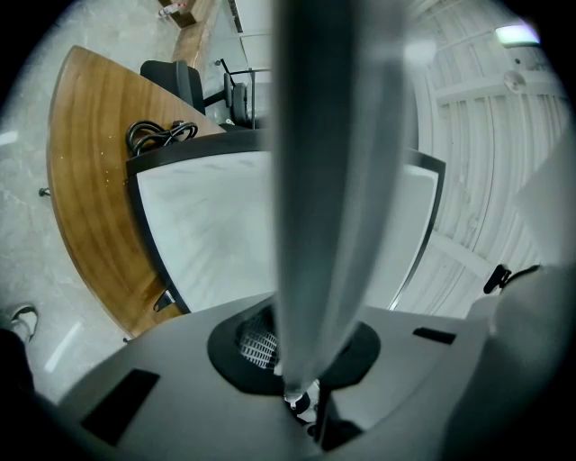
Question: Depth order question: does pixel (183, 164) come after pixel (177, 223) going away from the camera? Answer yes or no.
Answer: No

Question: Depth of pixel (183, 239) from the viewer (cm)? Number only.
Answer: 19.3

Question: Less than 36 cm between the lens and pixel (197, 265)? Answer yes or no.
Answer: Yes

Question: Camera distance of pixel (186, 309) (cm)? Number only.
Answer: 19.7

